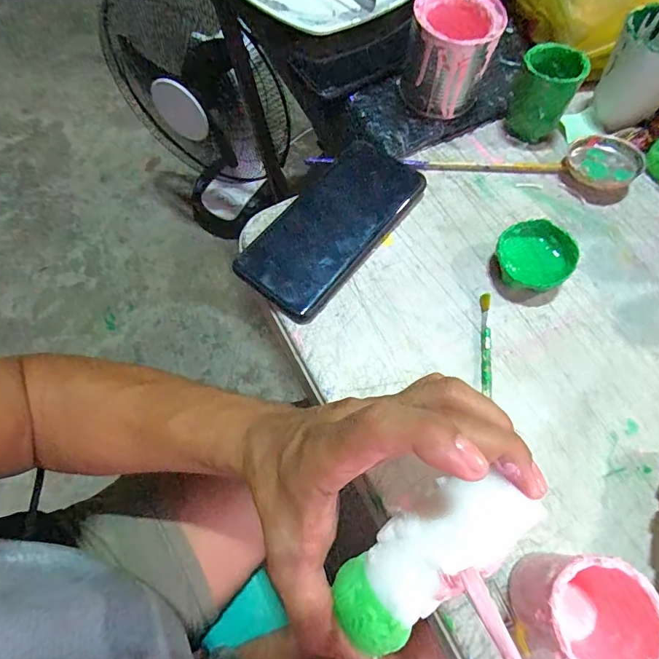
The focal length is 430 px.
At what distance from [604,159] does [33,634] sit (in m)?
0.52

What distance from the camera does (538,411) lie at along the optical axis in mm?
290

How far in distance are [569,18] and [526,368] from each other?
0.33 meters

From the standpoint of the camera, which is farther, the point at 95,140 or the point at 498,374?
the point at 95,140

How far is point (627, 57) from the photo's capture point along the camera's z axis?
0.34 m

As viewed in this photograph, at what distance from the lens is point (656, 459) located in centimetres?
27.5

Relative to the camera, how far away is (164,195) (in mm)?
1379

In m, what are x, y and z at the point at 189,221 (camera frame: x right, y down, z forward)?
(-0.440, -0.342, 1.350)

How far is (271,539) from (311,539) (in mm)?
22

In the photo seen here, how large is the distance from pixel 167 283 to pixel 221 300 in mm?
164

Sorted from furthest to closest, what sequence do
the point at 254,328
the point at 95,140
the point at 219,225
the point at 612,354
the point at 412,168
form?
the point at 95,140 → the point at 219,225 → the point at 254,328 → the point at 412,168 → the point at 612,354

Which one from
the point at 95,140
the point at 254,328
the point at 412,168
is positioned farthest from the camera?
the point at 95,140

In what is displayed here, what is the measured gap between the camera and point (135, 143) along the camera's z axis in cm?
140.3

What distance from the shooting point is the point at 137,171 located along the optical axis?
1398 millimetres

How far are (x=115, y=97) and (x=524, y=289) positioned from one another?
191.9 centimetres

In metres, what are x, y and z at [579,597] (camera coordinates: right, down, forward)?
(0.137, 0.146, 0.235)

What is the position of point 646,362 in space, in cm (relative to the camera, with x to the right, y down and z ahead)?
(22.5, 2.3, 30.3)

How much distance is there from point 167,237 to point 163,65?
45.3 centimetres

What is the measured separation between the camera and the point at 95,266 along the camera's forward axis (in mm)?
1251

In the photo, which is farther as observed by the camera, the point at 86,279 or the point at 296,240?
the point at 86,279

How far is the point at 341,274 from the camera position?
12.76 inches

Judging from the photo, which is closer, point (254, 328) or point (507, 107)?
point (507, 107)

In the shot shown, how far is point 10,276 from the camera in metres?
1.28
